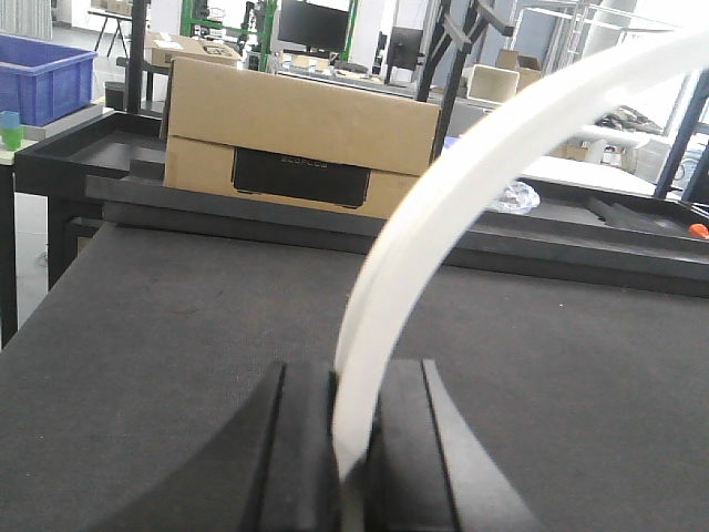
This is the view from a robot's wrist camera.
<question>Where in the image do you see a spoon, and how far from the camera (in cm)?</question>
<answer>Not in frame</answer>
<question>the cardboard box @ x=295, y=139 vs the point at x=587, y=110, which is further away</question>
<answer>The cardboard box @ x=295, y=139</answer>
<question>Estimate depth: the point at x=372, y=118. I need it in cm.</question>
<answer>96.2 centimetres</answer>
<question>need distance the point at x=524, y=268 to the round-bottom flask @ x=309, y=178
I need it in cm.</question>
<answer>Not visible</answer>
